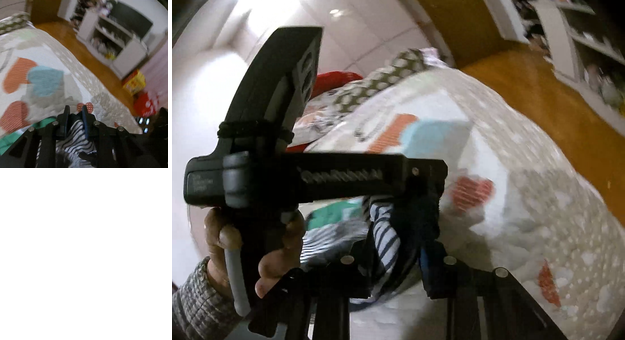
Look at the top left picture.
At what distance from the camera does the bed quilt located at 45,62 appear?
20.3 cm
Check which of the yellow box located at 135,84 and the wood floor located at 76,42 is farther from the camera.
The wood floor
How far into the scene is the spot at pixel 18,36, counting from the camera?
22.0 cm
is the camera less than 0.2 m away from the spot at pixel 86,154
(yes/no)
Yes
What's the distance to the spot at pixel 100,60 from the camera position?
131.0 cm
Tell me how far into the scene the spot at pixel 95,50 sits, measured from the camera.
126.6 cm
